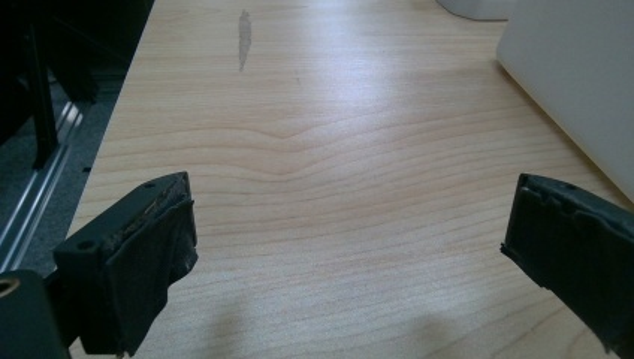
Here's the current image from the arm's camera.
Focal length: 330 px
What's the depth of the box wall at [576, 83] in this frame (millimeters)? 160 millimeters
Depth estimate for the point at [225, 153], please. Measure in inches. 6.1 inches
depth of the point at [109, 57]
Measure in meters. 1.017 meters
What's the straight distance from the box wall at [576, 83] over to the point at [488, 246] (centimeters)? 10.2 centimeters
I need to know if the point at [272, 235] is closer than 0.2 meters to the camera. yes
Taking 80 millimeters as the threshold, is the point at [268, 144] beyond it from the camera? yes
